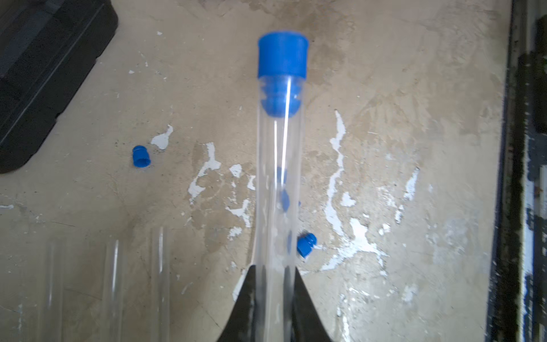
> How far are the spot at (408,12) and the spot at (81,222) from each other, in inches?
20.2 inches
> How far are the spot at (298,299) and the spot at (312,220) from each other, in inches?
5.6 inches
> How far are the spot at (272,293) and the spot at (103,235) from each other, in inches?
8.5 inches
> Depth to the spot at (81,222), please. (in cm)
20.1 centimetres
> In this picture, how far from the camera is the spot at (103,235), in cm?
19.8 centimetres
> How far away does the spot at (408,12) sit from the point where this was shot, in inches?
11.9 inches
